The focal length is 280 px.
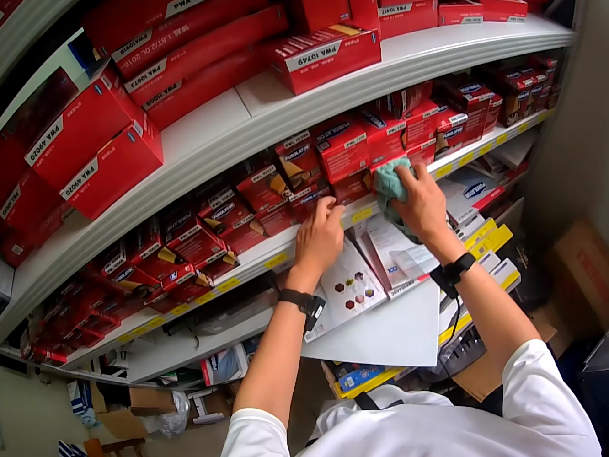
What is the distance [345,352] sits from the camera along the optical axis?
2.664 feet

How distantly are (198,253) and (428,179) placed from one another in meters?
0.44

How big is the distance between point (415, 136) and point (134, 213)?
19.76 inches

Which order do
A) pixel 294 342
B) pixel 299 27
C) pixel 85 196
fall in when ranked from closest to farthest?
pixel 85 196, pixel 299 27, pixel 294 342

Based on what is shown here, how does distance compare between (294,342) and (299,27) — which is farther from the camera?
(294,342)

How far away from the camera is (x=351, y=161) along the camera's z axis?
479 mm

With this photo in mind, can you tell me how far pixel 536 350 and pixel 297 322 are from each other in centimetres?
37.8

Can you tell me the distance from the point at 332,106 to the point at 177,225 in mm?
316

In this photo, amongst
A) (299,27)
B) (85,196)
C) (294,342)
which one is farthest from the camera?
(294,342)

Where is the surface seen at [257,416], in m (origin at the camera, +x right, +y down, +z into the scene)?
(-0.065, 0.251, 0.313)

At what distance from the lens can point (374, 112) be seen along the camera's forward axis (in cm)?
47.8

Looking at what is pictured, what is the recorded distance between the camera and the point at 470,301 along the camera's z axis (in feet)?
1.25

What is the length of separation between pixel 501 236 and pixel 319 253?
2.255ft

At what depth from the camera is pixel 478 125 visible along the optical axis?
536 mm

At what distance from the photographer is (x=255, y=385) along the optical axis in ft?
1.15

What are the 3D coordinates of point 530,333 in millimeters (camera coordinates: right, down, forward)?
(327, 153, 288)

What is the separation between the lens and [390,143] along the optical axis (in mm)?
482

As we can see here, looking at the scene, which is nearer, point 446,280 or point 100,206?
point 100,206

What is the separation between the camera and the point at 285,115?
341 millimetres

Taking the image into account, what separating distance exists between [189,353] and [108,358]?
14.09 inches

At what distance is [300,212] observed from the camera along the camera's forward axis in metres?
0.55

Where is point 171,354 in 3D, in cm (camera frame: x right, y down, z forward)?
(-48.0, 44.5, 85.0)

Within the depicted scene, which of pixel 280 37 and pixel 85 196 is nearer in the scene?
pixel 85 196
